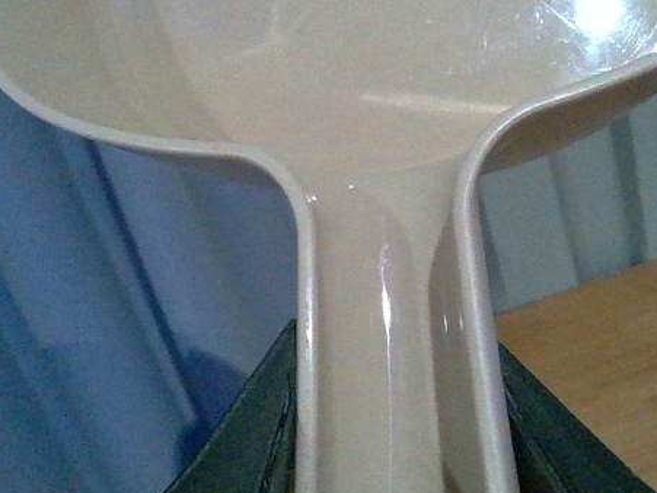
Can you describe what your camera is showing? A glossy cream-colored plastic object with a flared top and a narrow grooved handle is held up close between dark gripper fingers, with blue fabric and a brown surface behind it.
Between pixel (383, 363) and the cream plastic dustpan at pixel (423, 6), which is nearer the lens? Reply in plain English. Between the cream plastic dustpan at pixel (423, 6) and pixel (383, 363), the lens is nearest to pixel (383, 363).
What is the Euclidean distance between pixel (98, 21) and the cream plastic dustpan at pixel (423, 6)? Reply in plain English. The direct distance between pixel (98, 21) and the cream plastic dustpan at pixel (423, 6) works out to 10.7 cm.
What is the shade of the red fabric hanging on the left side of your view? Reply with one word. Blue
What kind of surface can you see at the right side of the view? A brown, wood-like surface
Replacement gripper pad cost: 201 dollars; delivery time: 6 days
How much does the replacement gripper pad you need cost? 201 dollars
